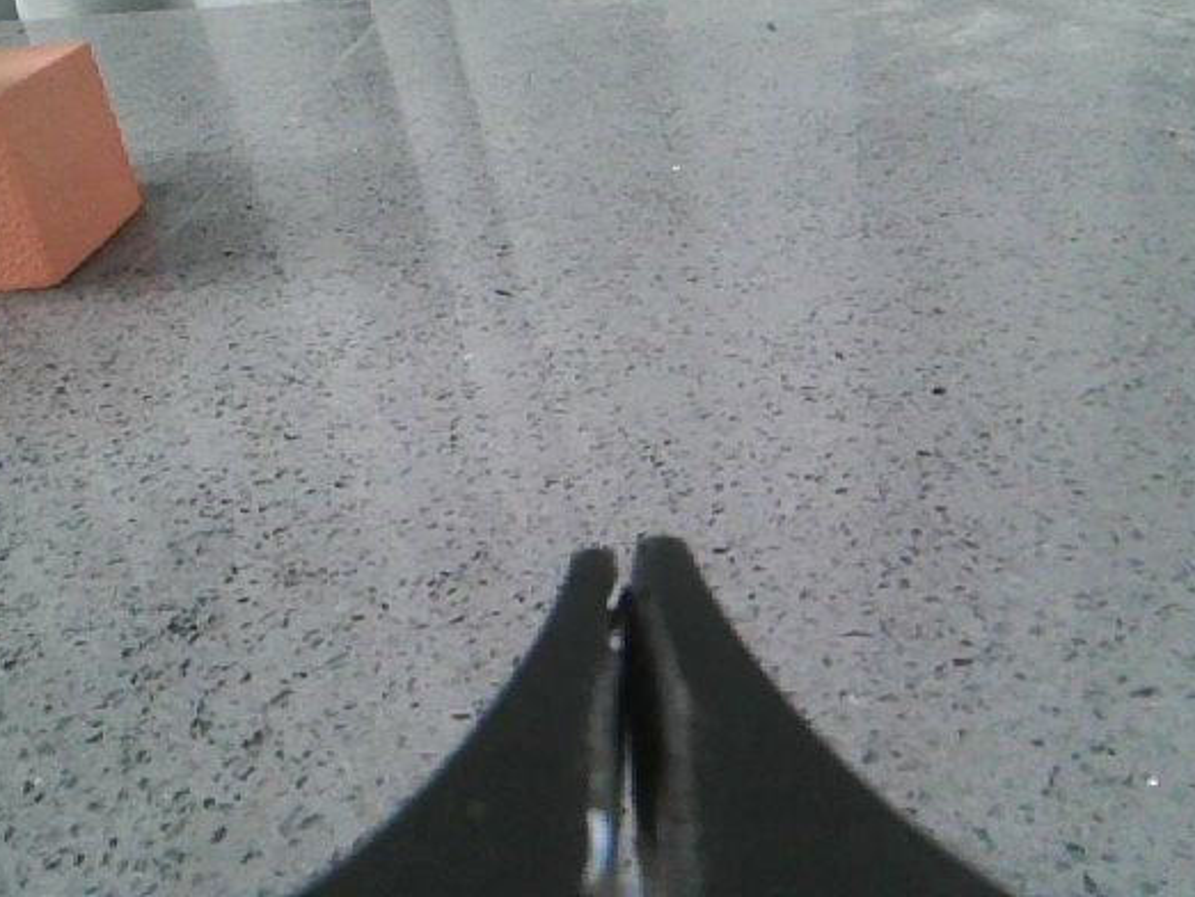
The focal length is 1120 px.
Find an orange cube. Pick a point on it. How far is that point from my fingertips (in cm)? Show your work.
Where the fingertips would meet: pixel (653, 630), depth ≈ 11.7 cm
Orange cube: pixel (19, 181), depth ≈ 33.3 cm
Ahead = object depth − fingertip depth = 33.3 − 11.7 = 21.6 cm
Right of the fingertips ≈ -18.0 cm
Down from the fingertips ≈ -7.3 cm
Total distance = √(ahead² + right² + down²) = √(21.6² + (-18.0)² + (-7.3)²) = 29.0 cm
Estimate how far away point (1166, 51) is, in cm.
45.0
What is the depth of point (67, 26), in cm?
64.1
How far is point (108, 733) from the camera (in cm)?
19.7
